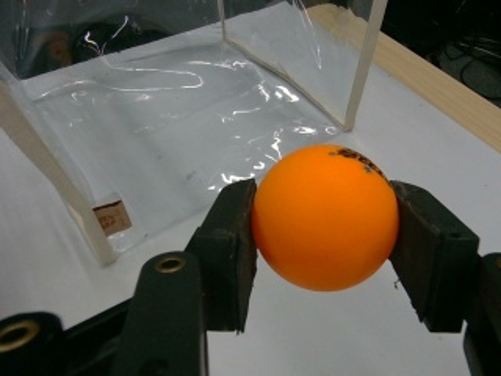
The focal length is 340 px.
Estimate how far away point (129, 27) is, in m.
0.36
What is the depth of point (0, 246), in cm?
24.4
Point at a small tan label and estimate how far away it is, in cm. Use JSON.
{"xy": [110, 213], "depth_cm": 21.3}
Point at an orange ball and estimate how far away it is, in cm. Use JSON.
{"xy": [324, 206], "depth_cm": 6.7}
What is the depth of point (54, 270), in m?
0.24
